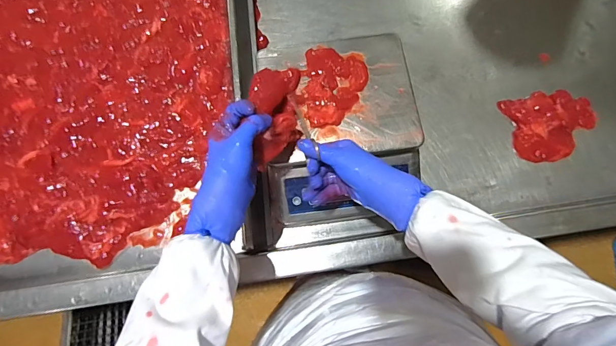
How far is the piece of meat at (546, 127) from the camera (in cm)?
64.0
